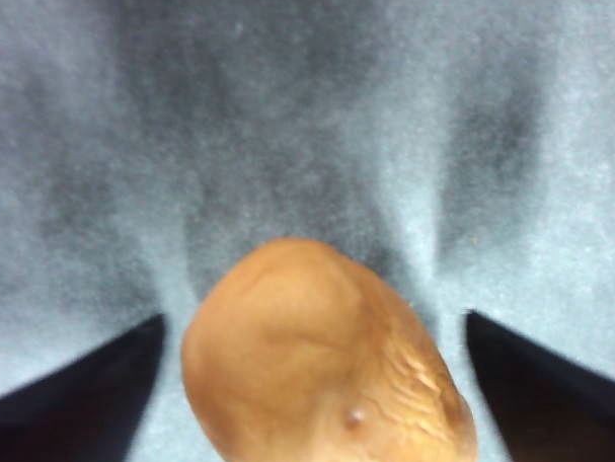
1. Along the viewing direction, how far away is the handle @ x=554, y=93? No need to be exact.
I don't see the handle anywhere in the frame.
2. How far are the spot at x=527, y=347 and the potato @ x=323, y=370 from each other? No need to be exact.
0.05 m.
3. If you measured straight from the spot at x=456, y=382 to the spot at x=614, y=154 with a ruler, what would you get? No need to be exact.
0.09 m.
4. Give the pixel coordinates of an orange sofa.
I don't see an orange sofa.
